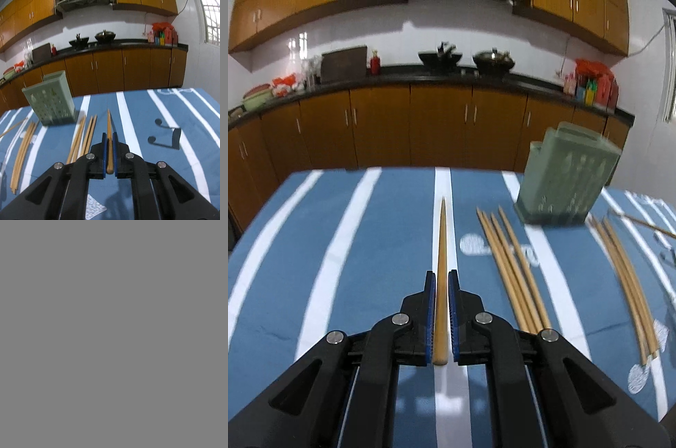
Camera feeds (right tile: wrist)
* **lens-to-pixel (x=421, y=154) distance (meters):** 1.379
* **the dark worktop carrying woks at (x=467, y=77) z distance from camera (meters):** 1.112
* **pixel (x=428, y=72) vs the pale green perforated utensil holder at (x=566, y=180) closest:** pale green perforated utensil holder at (x=566, y=180)
